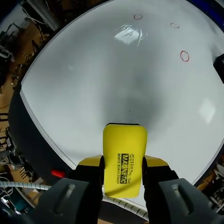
The Euclidean distance from the eraser seen at (124, 152) to pixel (48, 125) measures 18.4 centimeters.
The scene depth at the eraser seen at (124, 152) is 9.1 centimeters.
Relative to the camera, pixel (122, 156) sits at a depth of 9.1 centimeters.
